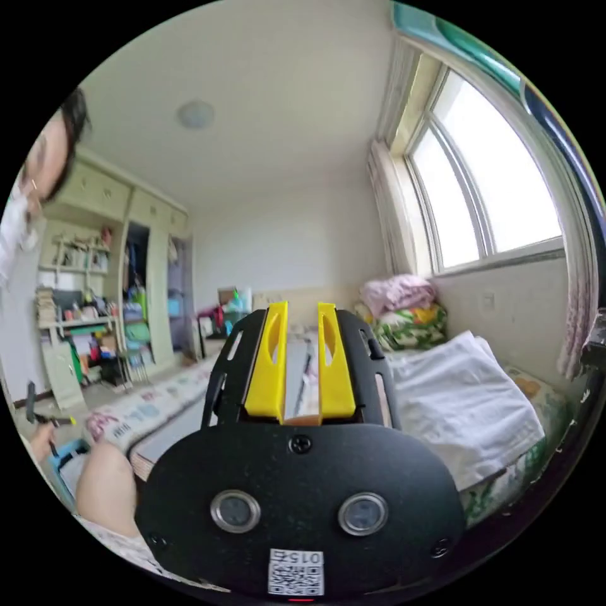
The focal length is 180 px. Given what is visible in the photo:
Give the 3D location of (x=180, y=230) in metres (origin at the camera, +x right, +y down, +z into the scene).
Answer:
(-3.171, -2.010, 3.685)

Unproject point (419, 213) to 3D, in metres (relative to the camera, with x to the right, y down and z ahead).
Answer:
(1.723, -1.432, 2.110)

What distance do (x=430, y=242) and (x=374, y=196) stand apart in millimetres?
1773

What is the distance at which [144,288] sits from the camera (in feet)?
9.39

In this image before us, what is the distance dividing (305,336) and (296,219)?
236.9cm

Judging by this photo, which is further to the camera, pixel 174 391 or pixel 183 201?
pixel 183 201

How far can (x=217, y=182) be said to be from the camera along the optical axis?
9.950 ft

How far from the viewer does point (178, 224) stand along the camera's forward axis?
3.59 meters

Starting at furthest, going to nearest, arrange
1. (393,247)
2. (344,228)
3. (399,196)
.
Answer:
(344,228) → (393,247) → (399,196)

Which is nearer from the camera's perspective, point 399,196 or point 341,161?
point 399,196

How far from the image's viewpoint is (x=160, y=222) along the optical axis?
304.9 cm

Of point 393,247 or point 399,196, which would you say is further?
point 393,247

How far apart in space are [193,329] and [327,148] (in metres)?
4.34

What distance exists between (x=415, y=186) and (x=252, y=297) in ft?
12.01

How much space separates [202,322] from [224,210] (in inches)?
107.23

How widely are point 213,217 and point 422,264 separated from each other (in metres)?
4.57

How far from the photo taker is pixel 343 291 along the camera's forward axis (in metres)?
3.40

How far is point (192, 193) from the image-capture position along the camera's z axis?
3174 millimetres

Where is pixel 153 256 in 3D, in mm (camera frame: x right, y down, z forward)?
(-3286, -1146, 2975)

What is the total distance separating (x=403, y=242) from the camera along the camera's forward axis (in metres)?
2.23

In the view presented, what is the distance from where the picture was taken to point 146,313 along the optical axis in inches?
114.61

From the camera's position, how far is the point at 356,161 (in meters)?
2.71

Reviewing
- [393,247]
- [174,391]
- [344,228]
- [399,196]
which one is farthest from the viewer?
[344,228]
